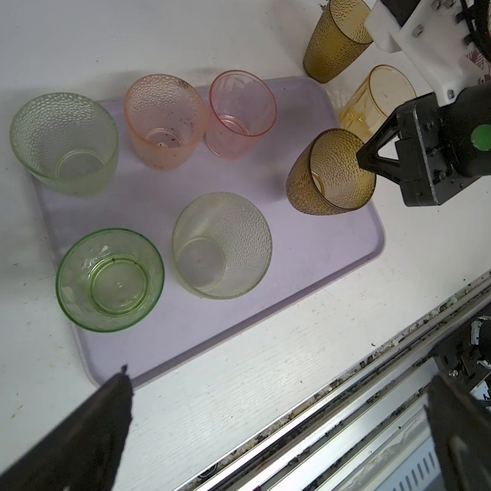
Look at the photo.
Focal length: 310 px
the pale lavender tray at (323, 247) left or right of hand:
Right
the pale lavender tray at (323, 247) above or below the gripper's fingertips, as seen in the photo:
Above
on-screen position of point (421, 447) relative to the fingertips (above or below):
Below
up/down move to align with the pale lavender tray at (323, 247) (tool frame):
Down: 5 inches
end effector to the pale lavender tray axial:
11 inches
